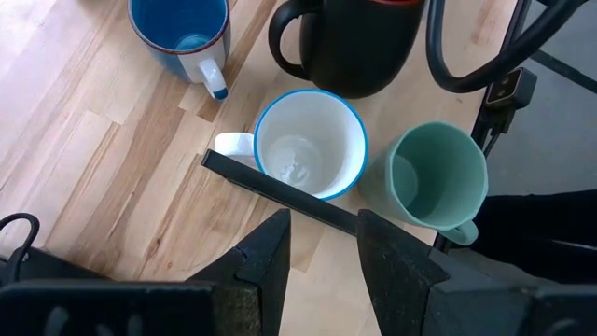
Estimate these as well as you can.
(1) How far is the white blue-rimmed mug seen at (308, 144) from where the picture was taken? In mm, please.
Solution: The depth is 323 millimeters.
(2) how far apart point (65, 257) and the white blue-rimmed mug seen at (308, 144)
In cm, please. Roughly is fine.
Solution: Roughly 29 centimeters.
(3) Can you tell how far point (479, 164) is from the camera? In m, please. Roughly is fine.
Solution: 0.25 meters or so.
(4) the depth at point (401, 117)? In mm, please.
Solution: Roughly 400 millimeters from the viewpoint.
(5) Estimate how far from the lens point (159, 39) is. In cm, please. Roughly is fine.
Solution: Roughly 31 centimeters.
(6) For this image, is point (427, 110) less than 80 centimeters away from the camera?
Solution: Yes
